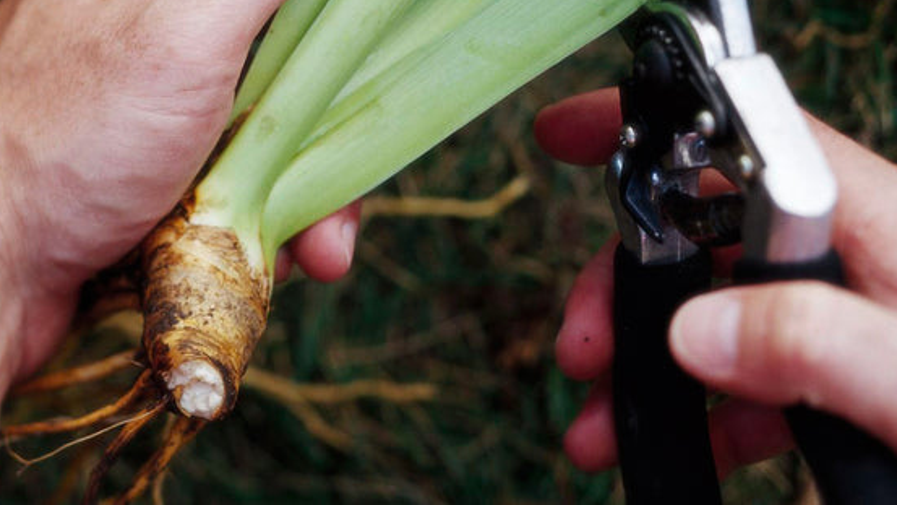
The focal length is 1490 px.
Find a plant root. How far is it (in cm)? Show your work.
Position in the image: (200, 314)
Edges: (185, 203), (208, 419)
Span in the image = √((208 - 185)² + (419 - 203)²) = 217 px
Real span ≈ 5.6 cm
Distance = focal length × real span / span in the image = 1490 × 5.6 / 217 = 38.5 cm
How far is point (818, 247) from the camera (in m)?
0.316
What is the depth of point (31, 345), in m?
0.468
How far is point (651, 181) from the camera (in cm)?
37.2
